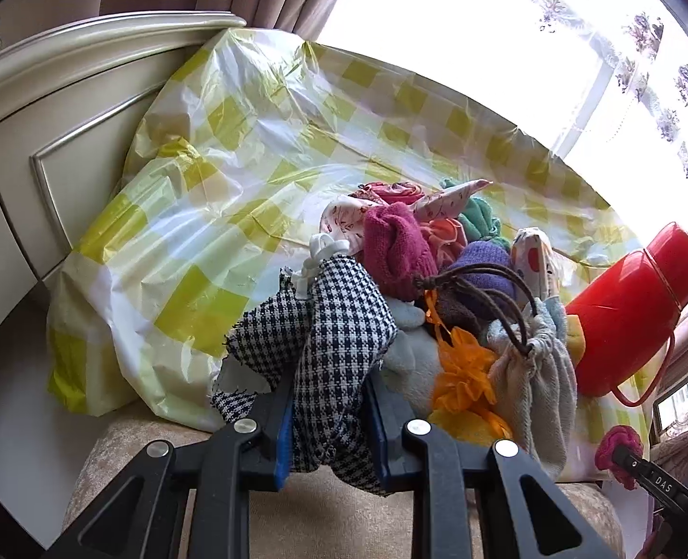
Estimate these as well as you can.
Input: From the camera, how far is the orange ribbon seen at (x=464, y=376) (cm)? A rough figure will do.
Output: 13 cm
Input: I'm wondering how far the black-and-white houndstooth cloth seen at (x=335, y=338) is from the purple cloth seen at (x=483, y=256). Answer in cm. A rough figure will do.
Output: 21 cm
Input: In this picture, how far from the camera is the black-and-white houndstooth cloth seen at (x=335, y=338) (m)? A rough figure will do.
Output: 0.10 m
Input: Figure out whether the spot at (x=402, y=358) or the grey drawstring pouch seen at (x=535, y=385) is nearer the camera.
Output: The grey drawstring pouch seen at (x=535, y=385)
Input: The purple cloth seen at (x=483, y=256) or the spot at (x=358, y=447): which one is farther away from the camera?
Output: The purple cloth seen at (x=483, y=256)
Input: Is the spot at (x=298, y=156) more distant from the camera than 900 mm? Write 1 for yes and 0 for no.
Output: 0
